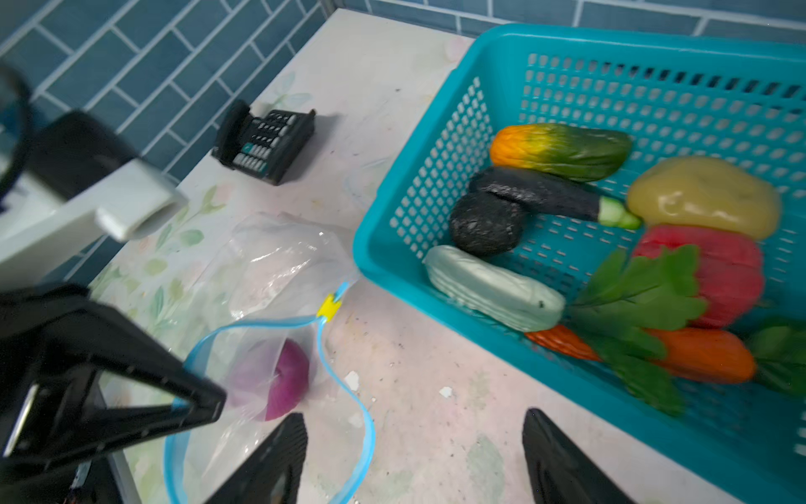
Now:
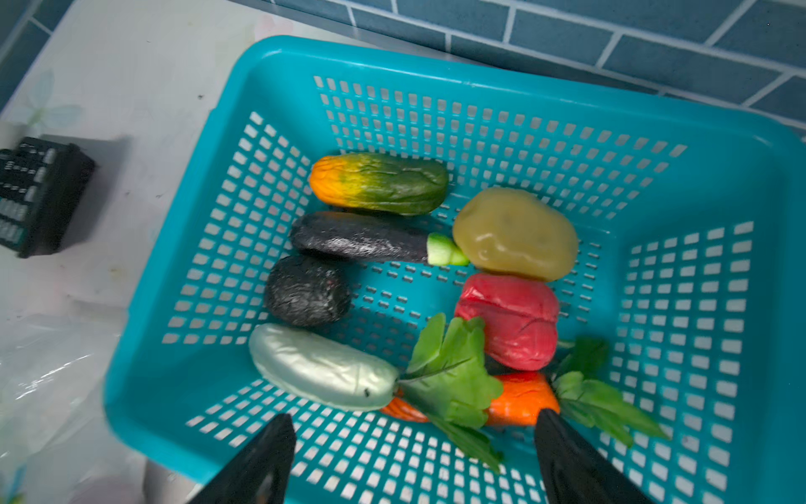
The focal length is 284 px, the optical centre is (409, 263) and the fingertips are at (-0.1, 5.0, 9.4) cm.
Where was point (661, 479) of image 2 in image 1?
out of view
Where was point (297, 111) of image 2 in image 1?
[500, 86]
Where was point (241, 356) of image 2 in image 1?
[417, 267]
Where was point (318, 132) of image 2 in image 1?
[507, 108]
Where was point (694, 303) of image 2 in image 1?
out of view
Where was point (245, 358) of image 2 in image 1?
[419, 269]
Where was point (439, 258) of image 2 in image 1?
[611, 216]
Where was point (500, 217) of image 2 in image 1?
[693, 176]
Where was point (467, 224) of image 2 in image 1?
[650, 185]
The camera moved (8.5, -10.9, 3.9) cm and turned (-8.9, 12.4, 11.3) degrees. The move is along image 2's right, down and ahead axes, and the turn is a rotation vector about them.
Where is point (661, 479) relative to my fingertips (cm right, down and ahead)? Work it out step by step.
Match in image 1: out of view, so can't triangulate
Estimated depth: about 17.5 cm
Right of the camera: about 15.6 cm
Down from the camera: about 12.4 cm
From the fingertips = (right, down, depth) - fingertips = (15.6, 12.4, 17.5) - (-0.1, 5.0, 9.4) = (15.7, 7.4, 8.1) cm
Would the fingertips close on that exact spot? no
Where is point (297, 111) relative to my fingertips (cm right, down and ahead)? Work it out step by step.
Match in image 1: (500, 86)
Lens distortion: small
With the camera's turn undone = (500, 86) rotated by (8.9, -12.4, -11.3) degrees = (399, 15)
Disparity in x = 399 - 297 = 102 px
Pixels from centre = 399 - 409 = -10 px
Depth = (focal length * move right - pixels from centre * move ahead) / disparity = (284 * 8.5 - (-10) * 3.9) / 102 = (2414 - (-39)) / 102 = 2453 / 102 = 24.0 cm
Right of the camera: about -9.5 cm
Down from the camera: about -12.1 cm
From the fingertips = (right, down, depth) - fingertips = (-9.5, -12.1, 24.0) - (-0.1, 5.0, 9.4) = (-9.4, -17.1, 14.6) cm
Would the fingertips close on that exact spot? no
